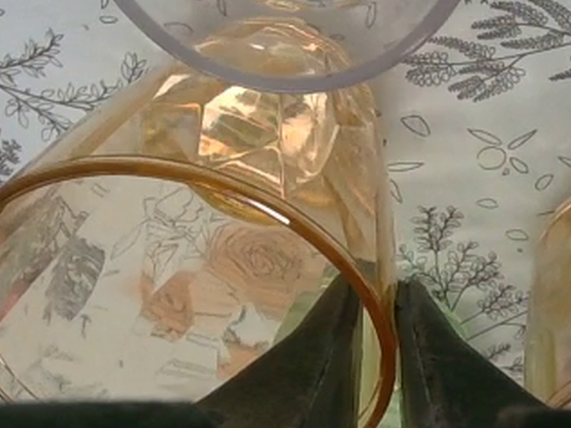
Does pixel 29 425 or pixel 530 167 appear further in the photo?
pixel 530 167

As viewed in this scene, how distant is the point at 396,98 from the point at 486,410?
13.1 centimetres

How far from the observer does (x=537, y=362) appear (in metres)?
0.165

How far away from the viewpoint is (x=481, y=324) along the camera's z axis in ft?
0.778

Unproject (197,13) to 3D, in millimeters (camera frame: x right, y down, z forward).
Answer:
(-23, -54, 193)

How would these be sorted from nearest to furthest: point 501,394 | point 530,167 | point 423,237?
point 501,394 → point 530,167 → point 423,237

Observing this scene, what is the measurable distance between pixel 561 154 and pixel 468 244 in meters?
0.042

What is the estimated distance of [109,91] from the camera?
8.36 inches

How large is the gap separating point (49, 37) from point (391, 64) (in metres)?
0.125

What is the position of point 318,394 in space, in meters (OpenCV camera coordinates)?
(0.004, 0.022, 0.086)

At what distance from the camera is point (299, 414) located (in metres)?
0.078

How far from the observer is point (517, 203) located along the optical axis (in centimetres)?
20.7

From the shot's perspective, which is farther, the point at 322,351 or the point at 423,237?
the point at 423,237

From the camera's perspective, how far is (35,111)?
221 millimetres

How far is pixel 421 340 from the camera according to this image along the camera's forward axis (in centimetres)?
10.5

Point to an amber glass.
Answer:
[168, 286]

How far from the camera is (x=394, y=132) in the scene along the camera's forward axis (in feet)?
0.660
